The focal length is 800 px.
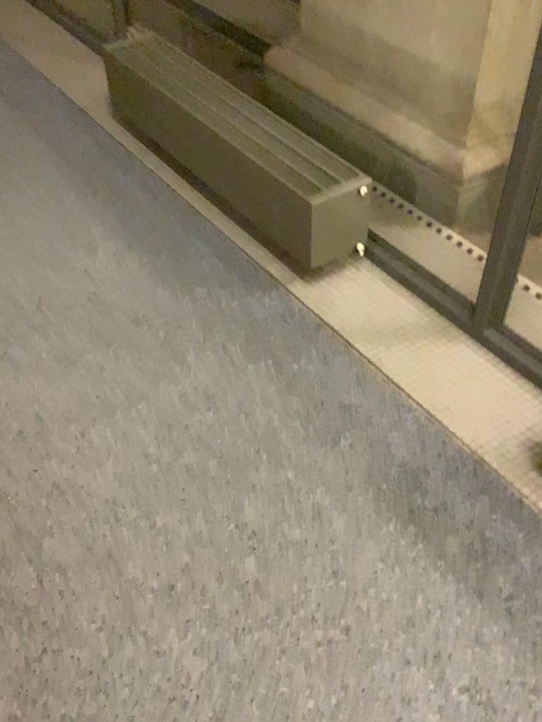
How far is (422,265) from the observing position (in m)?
2.23

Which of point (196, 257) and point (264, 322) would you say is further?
point (196, 257)

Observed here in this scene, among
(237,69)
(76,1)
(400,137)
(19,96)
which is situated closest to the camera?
(400,137)

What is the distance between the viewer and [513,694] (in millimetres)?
1353

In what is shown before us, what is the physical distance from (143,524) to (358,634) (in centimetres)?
48

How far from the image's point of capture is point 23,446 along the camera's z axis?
5.78 ft

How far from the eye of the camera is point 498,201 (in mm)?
1786

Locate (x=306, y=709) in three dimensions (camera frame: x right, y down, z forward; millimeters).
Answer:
(58, 582, 1336)

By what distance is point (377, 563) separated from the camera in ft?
5.06

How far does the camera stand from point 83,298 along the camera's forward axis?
2.14m

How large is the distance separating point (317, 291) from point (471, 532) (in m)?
0.81

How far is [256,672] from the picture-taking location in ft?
4.54

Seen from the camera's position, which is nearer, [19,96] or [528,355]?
[528,355]

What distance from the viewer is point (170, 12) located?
3.67 m

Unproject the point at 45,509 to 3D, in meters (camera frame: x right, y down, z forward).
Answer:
(-0.46, 0.30, 1.63)

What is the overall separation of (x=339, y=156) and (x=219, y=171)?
1.75 ft

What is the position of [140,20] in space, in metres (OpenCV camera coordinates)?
(-0.60, -1.55, 3.62)

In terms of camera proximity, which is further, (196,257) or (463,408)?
(196,257)

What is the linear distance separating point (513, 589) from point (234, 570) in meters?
0.53

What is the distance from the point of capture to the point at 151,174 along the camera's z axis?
264 centimetres

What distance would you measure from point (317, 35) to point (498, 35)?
0.84 m

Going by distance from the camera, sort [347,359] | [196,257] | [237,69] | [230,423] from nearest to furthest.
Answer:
[230,423] < [347,359] < [196,257] < [237,69]

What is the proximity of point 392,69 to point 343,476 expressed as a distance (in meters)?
1.38
